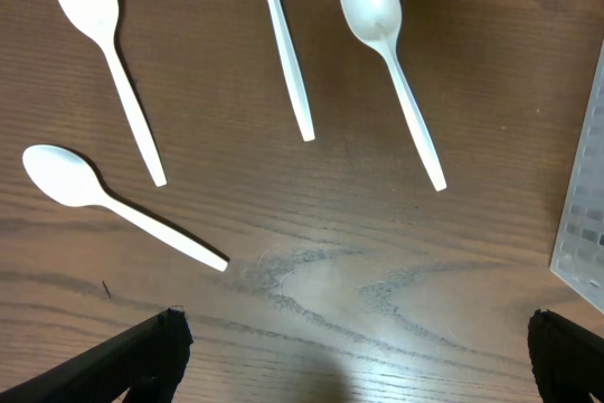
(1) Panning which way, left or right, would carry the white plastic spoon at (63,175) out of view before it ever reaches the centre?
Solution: right
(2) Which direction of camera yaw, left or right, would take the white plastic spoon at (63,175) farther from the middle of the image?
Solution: right
